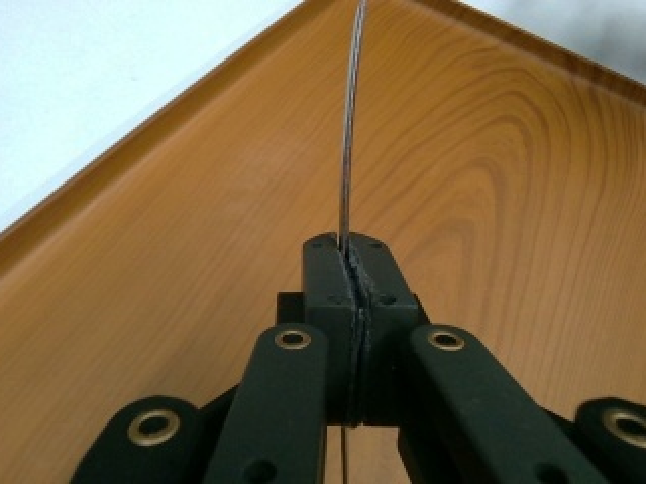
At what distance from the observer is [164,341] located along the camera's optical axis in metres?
0.15

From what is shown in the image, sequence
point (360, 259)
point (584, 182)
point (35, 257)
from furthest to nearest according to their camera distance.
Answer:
point (584, 182), point (35, 257), point (360, 259)

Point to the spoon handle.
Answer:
(350,122)

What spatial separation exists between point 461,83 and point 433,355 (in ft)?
0.78

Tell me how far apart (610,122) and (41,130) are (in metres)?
0.32

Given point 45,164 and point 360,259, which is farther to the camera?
point 45,164

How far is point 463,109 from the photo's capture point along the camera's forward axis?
0.25 metres

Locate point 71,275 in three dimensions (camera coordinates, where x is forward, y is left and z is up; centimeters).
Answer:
(15.5, 9.2, -1.2)

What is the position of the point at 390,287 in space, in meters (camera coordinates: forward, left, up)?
(0.087, -0.013, -0.009)

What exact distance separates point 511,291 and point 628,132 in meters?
0.16

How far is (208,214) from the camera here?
0.593 ft

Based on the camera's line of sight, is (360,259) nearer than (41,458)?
Yes

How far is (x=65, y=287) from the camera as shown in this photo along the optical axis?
0.498 feet

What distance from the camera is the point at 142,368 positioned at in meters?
0.14

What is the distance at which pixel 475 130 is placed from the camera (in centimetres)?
24.5

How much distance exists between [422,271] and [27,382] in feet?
0.49

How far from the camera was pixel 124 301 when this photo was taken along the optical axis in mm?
154

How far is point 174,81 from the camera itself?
226 millimetres
